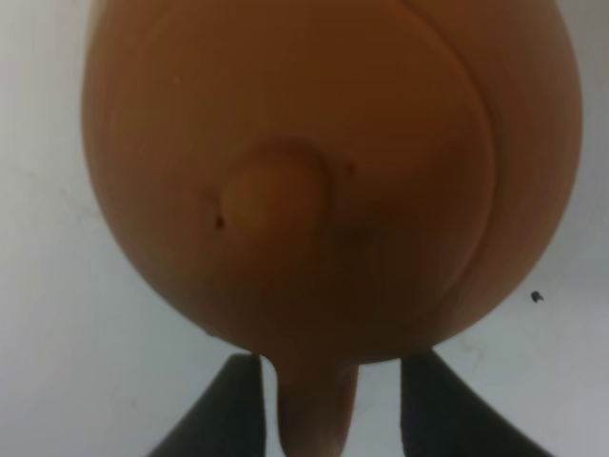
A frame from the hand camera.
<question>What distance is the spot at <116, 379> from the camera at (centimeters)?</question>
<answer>18.2 cm</answer>
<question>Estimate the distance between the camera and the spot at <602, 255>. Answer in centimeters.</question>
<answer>14.6 cm</answer>
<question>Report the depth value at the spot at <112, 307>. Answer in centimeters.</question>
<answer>17.1 cm</answer>
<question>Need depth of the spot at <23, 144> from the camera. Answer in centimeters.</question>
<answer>15.3 cm</answer>
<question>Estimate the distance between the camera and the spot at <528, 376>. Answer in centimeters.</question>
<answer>16.3 cm</answer>
